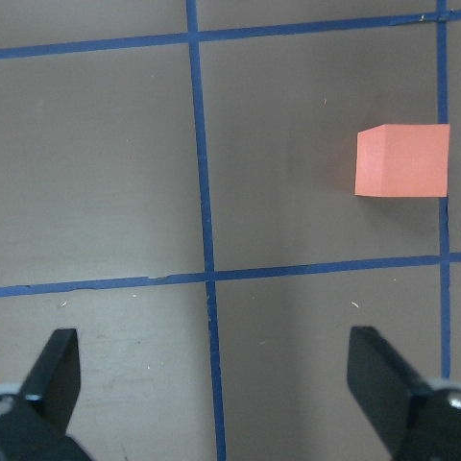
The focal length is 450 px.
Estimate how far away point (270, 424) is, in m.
0.475
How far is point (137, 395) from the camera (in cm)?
47.5
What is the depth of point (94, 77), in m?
0.448
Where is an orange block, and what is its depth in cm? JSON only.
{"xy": [401, 158], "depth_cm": 39.5}
